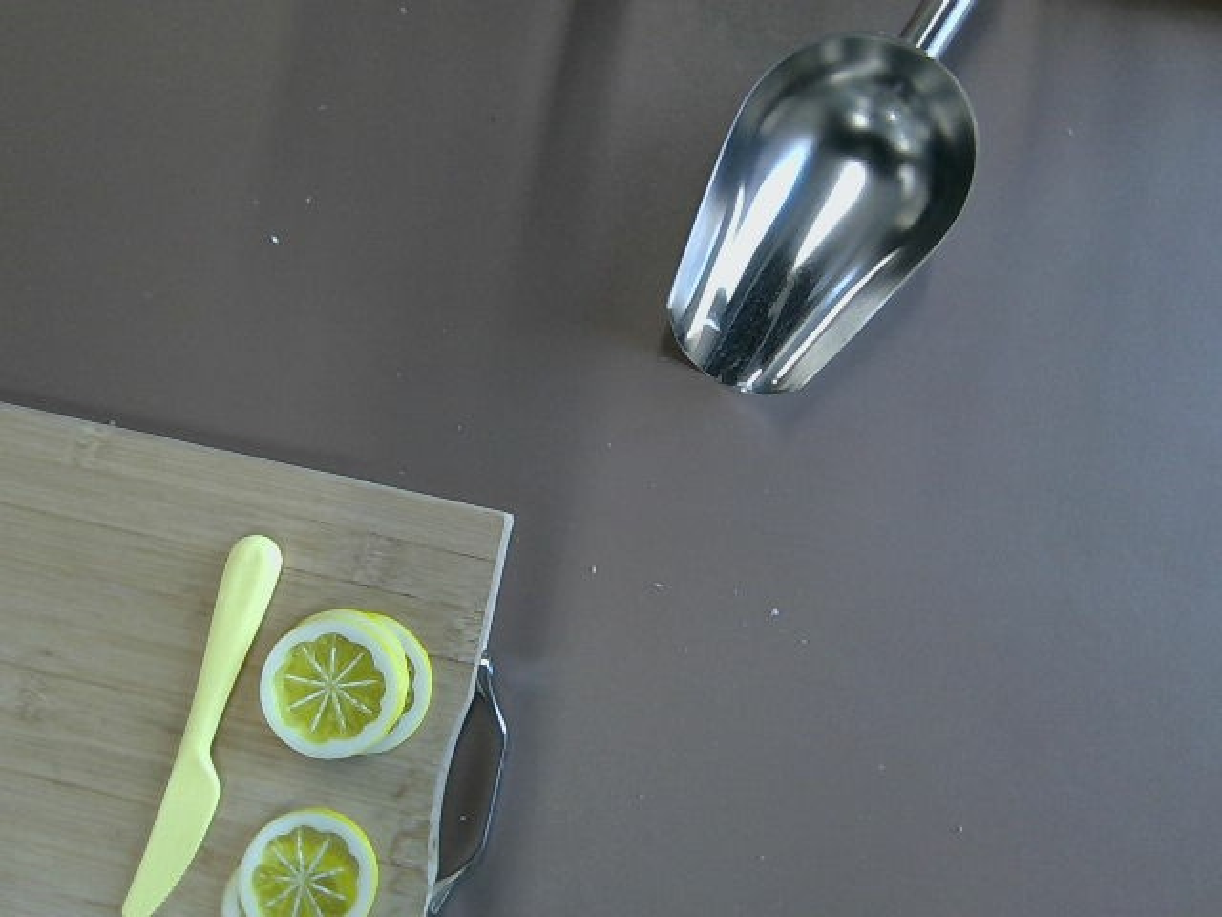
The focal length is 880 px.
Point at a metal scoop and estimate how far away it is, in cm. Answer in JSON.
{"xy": [823, 211], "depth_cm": 36.6}
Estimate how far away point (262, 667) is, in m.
0.375
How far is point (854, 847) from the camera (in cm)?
38.2
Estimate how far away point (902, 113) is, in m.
0.356
